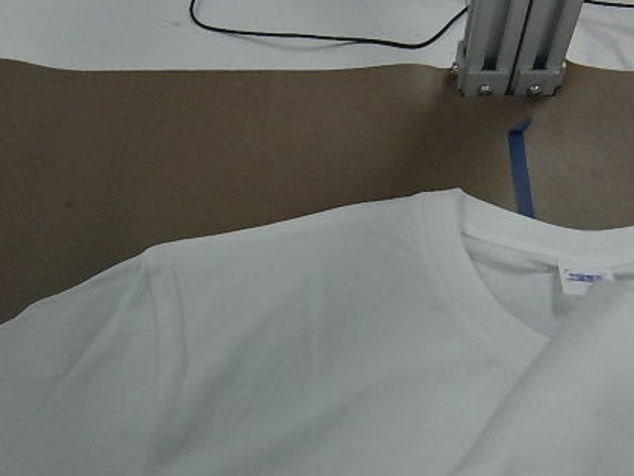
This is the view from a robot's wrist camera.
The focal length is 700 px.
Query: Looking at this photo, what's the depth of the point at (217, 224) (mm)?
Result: Around 421 millimetres.
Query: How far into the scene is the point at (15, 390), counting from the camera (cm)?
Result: Depth: 36.9 centimetres.
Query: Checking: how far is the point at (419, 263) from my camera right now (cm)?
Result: Around 39.8 centimetres.
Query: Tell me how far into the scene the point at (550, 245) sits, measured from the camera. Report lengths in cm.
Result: That's 40.2 centimetres.
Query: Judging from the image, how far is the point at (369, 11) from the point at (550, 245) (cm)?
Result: ~37.0 centimetres
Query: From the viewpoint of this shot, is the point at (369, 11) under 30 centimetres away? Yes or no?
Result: No.
